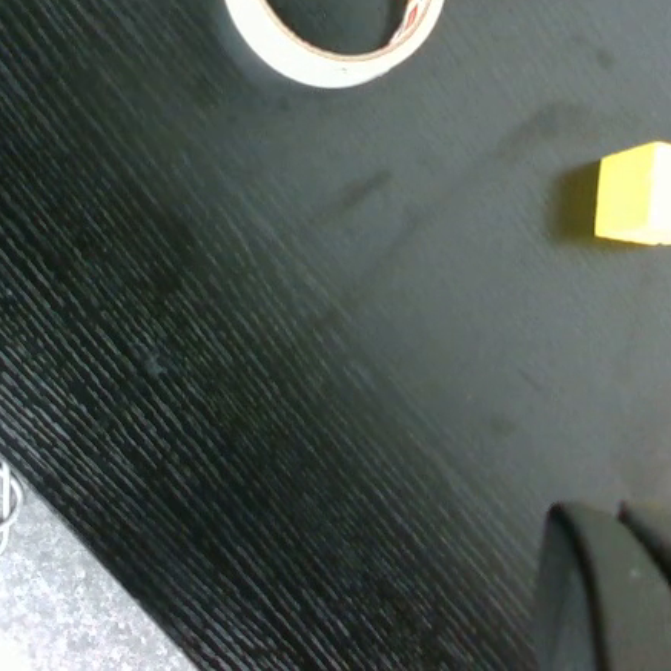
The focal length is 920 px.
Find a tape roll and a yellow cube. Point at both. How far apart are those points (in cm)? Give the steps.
Tape roll: at (332, 3), depth ~ 40.4 cm
Yellow cube: at (661, 192), depth ~ 40.8 cm
Gap across the image ~ 16.5 cm
Depth gap = 40.8 - 40.4 = 0.4 cm
Total distance = sqrt(gap across the image**2 + depth gap**2) = sqrt(16.5**2 + 0.4**2) = 16.5 cm
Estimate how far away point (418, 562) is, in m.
0.41
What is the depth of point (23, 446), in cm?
35.2
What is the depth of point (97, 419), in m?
0.36
